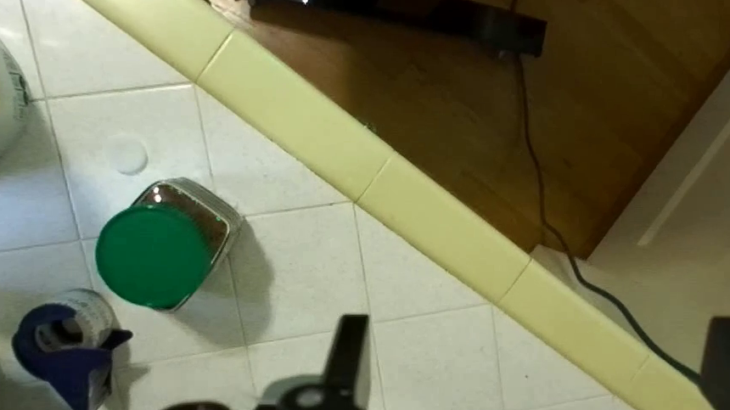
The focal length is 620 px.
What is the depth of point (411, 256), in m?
0.561
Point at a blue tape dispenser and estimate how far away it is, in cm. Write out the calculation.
Location: (66, 338)
Opposite edges: (35, 308), (110, 375)
Span in pixels = √((110 − 35)² + (375 − 308)²) = 101 px
Real span ≈ 7.9 cm
Depth = focal length × real span ÷ span in pixels = 620 × 7.9 ÷ 101 = 48.5 cm
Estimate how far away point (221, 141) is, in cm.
52.1
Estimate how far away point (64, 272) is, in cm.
52.3
